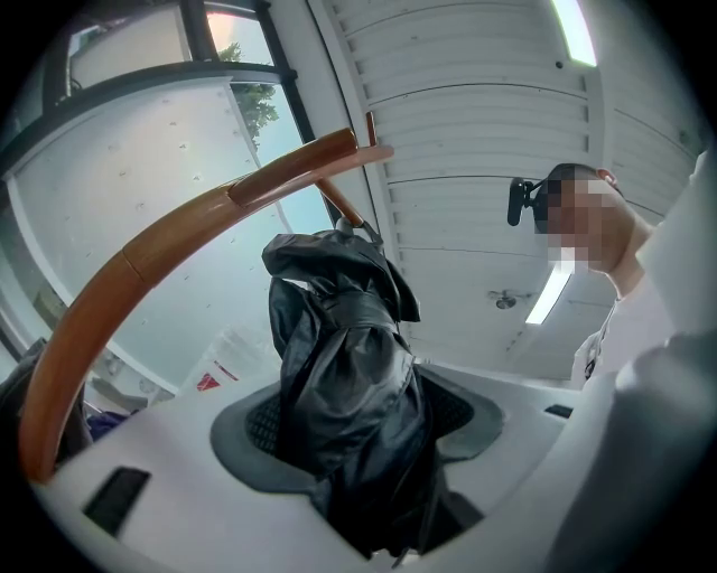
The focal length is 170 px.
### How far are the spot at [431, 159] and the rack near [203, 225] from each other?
Approximately 158.3 cm.

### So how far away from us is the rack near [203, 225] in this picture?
Estimated at 8.0 cm.

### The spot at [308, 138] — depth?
The depth is 103.8 cm.

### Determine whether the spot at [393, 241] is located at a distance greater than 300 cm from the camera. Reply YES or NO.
NO

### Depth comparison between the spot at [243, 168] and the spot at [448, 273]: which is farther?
The spot at [448, 273] is the more distant one.

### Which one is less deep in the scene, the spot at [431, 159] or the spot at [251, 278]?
It looks like the spot at [251, 278] is nearer.

